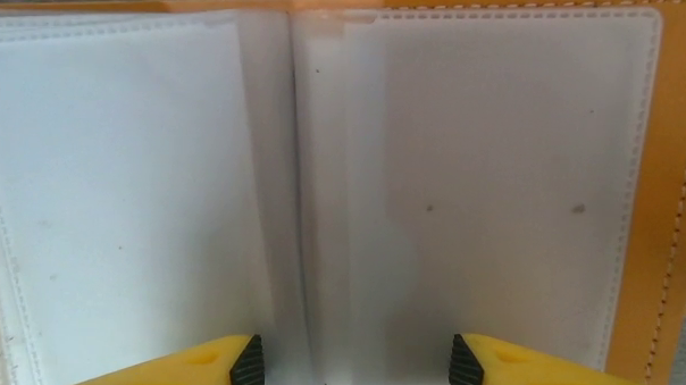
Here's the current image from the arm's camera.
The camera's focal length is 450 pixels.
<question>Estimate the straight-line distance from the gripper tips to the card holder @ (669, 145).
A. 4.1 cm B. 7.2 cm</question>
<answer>B</answer>
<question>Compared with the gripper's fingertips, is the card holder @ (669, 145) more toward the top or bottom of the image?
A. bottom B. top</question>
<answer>B</answer>
